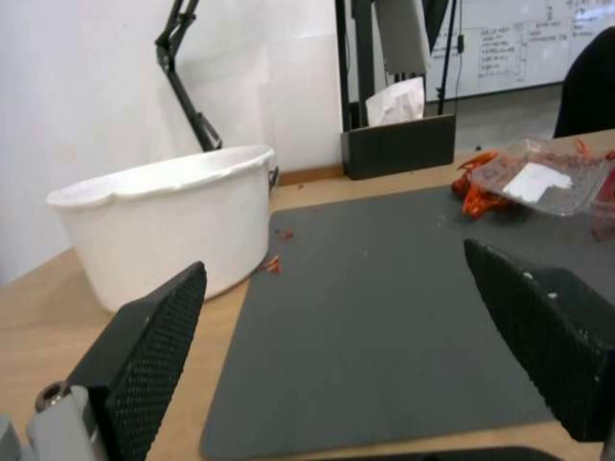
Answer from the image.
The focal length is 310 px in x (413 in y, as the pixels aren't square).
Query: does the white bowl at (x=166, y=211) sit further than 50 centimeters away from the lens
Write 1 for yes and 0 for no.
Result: 0
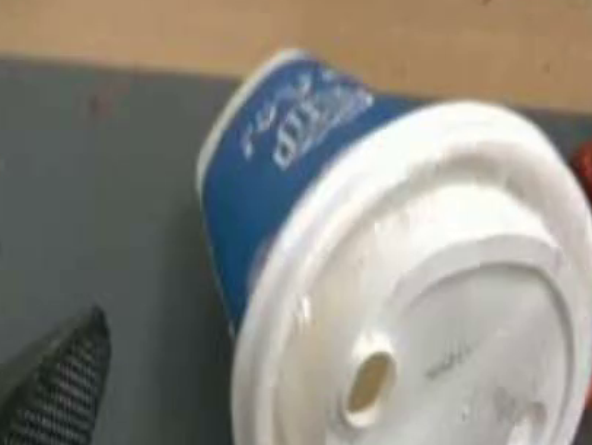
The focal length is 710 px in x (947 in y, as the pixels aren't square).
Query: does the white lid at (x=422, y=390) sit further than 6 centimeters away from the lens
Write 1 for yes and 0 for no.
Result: 1
